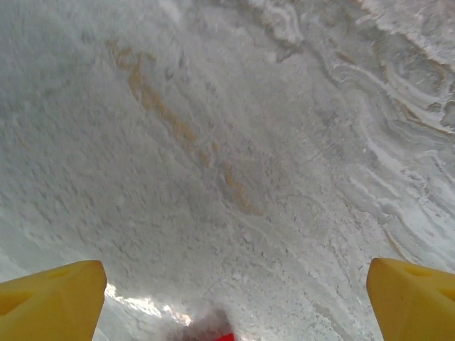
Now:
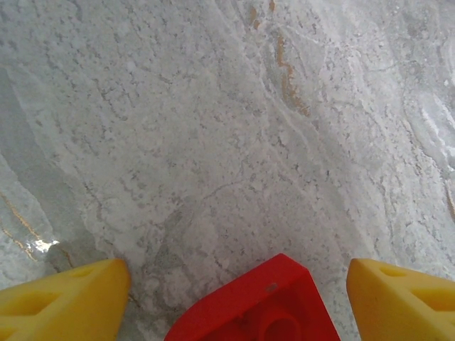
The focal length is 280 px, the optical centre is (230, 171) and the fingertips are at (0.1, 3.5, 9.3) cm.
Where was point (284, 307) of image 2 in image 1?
out of view
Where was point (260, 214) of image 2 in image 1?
[244, 294]
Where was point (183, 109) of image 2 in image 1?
[173, 240]
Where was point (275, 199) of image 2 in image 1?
[252, 281]
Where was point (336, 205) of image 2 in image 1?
[299, 271]
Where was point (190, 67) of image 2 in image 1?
[170, 211]
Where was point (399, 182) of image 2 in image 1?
[345, 239]
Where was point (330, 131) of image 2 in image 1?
[281, 220]
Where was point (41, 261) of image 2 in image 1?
out of view
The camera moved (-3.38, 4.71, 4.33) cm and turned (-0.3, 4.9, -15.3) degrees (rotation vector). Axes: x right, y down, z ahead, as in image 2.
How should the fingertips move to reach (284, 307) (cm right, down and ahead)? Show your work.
Match in image 1: out of view, so can't triangulate
Estimated depth ≈ 8.3 cm
Right of the camera = (x - centre x) · depth / focal length = (284 - 230) · 8.3 / 280 = 1.6 cm
Down from the camera = (y - centre y) · depth / focal length = (307 - 171) · 8.3 / 280 = 4.0 cm
From the fingertips = (right, down, depth) - fingertips = (1.6, 4.0, 8.3) - (0.1, 3.5, 9.3) = (1.5, 0.5, -1.0) cm
Between the fingers? yes
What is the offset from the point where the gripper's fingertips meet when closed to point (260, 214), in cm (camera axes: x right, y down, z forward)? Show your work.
Match in image 1: (244, 294)
Lens distortion: small
Without the rotation = (244, 294) rotated by (0.3, -4.9, 15.3) degrees = (187, 289)
Shift in y = 289 - 214 = 75 px
Pixels from centre = 289 - 171 = 118 px
Depth = (focal length · move down - pixels from centre · move ahead) / shift = (280 · 4.71 - 118 · 4.33) / 75 = (1318.8 - 510.94) / 75 = 807.86 / 75 = 10.8 cm
Right of the camera = (x - centre x) · depth / focal length = (260 - 230) · 10.8 / 280 = 1.2 cm
Down from the camera = (y - centre y) · depth / focal length = (214 - 171) · 10.8 / 280 = 1.7 cm
From the fingertips = (right, down, depth) - fingertips = (1.2, 1.7, 10.8) - (0.1, 3.5, 9.3) = (1.1, -1.8, 1.5) cm
Between the fingers? no
